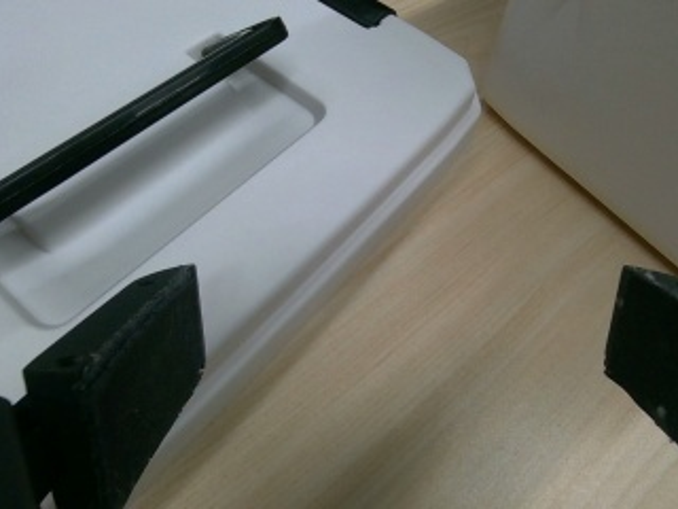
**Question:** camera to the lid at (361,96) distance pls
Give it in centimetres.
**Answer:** about 16.8 centimetres

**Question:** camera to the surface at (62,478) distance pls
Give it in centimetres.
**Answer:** about 6.2 centimetres

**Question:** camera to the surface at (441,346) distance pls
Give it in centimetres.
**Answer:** about 15.1 centimetres

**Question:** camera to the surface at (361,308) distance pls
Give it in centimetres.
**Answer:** about 15.6 centimetres

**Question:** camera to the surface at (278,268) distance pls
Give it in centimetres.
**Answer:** about 13.3 centimetres

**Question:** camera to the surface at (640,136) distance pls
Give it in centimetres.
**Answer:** about 15.0 centimetres

